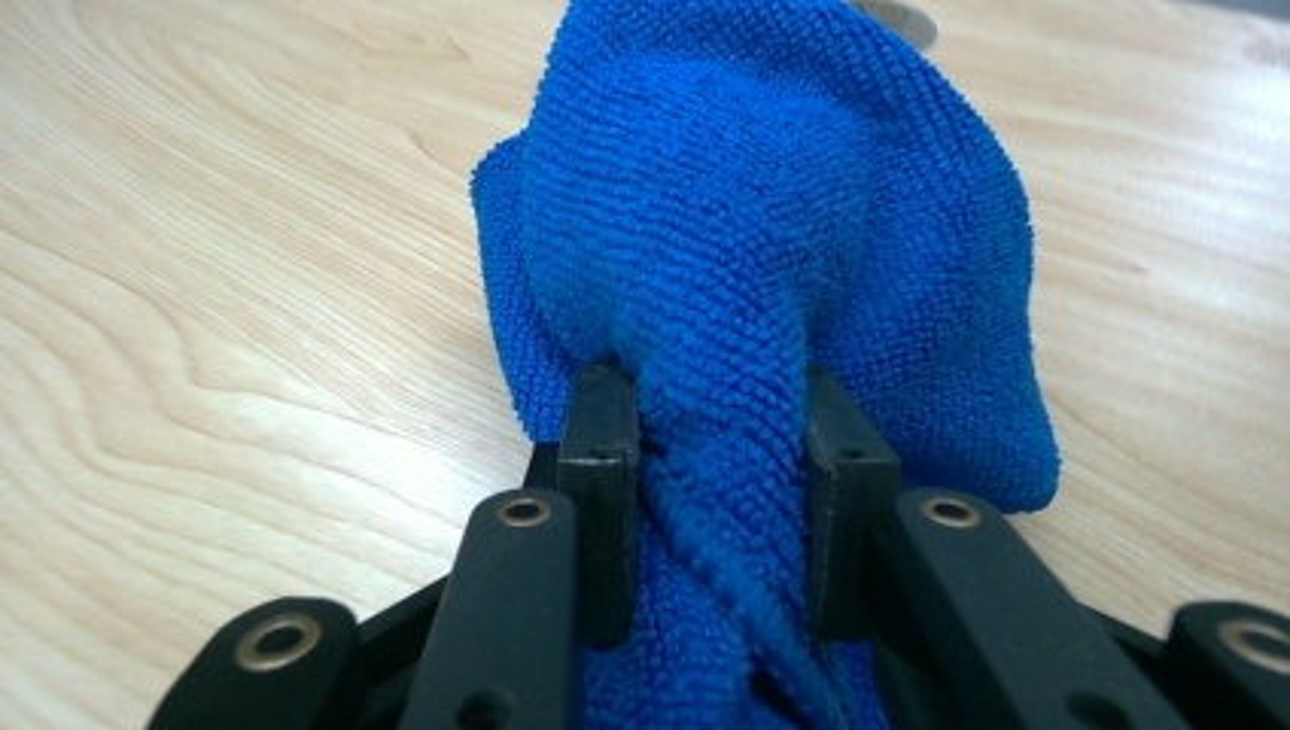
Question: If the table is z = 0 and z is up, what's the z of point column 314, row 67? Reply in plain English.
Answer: It's 0.0 centimetres up.

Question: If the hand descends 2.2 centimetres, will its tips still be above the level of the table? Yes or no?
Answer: yes

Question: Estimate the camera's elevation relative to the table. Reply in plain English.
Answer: It's 14.4 centimetres up.

